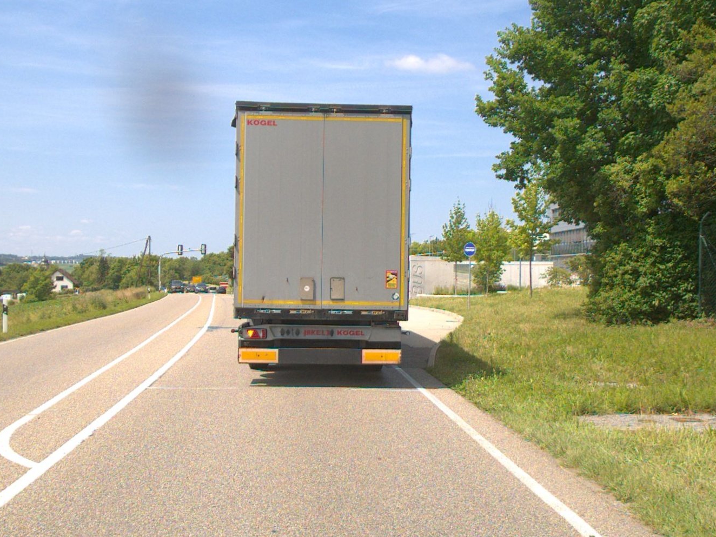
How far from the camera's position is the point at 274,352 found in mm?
12266

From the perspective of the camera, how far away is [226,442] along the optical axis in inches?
323

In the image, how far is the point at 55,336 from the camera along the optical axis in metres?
24.5

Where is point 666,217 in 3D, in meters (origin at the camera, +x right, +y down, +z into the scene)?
(7.69, -1.22, 22.16)

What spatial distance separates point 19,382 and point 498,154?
15796mm

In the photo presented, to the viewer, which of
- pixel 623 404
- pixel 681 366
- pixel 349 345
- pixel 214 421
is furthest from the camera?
pixel 681 366

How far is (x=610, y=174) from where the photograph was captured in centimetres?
2203

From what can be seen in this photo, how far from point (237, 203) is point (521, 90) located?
50.8 feet

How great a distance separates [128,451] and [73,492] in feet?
4.36

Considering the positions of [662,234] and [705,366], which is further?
[662,234]

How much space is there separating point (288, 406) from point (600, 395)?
13.5ft

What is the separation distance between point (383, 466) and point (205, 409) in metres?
3.56

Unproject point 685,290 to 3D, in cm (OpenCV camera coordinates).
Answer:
(816, 52, 2209)

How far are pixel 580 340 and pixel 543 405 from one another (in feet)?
29.6

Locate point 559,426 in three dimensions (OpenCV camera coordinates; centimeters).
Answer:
(204, 153, 892)

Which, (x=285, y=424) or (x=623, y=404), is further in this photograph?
(x=623, y=404)

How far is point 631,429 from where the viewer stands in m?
8.93

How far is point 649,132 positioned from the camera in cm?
2245

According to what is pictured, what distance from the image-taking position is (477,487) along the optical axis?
6583mm

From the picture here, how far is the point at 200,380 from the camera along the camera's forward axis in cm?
1300

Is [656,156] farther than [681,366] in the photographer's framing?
Yes

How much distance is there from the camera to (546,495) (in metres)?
6.38

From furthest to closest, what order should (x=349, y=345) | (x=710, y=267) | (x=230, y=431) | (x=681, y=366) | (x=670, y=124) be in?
(x=710, y=267), (x=670, y=124), (x=681, y=366), (x=349, y=345), (x=230, y=431)
